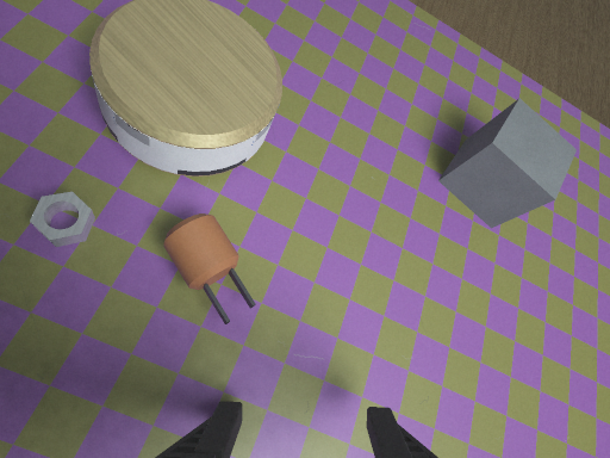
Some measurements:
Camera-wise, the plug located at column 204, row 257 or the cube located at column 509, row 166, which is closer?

plug

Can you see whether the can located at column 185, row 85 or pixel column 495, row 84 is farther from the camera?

pixel column 495, row 84

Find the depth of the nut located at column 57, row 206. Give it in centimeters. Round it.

16

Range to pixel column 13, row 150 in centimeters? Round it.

17

